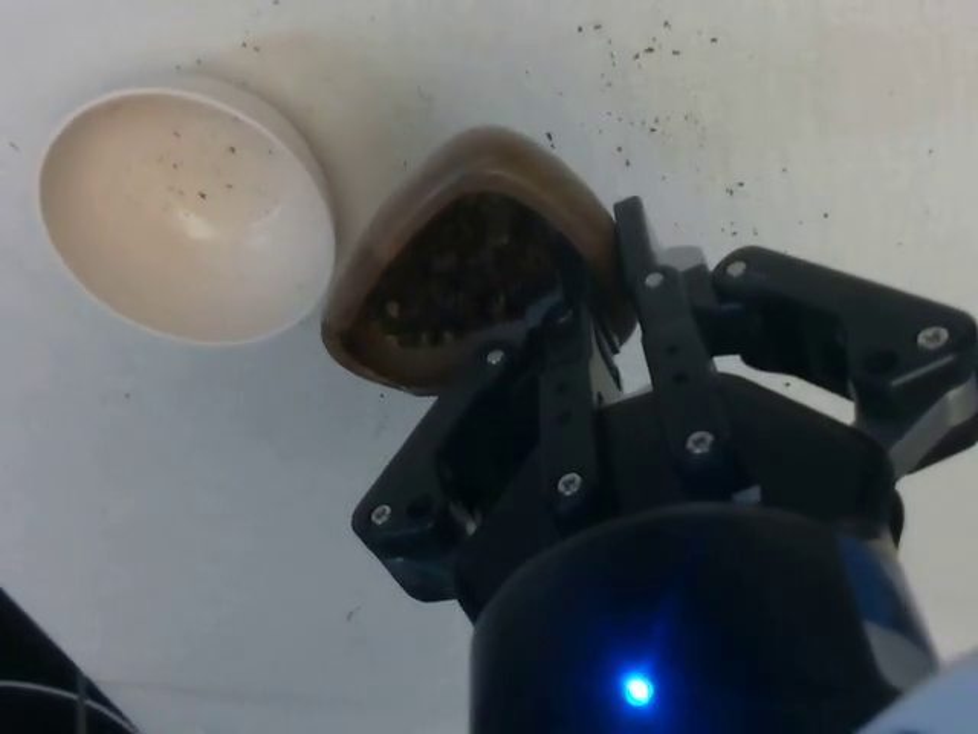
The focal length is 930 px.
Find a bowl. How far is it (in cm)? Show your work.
Position in the image: (184, 210)
Endpoints: (54, 248), (324, 181)
Span in the image = sqrt((324 - 54)^2 + (248 - 181)^2) = 278 px
Actual span: about 11.9 cm
Distance from the camera = focal length * actual span / span in the image = 930 * 11.9 / 278 = 39.8 cm
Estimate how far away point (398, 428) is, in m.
0.526
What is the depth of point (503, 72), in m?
0.389
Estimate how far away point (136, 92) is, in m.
0.342
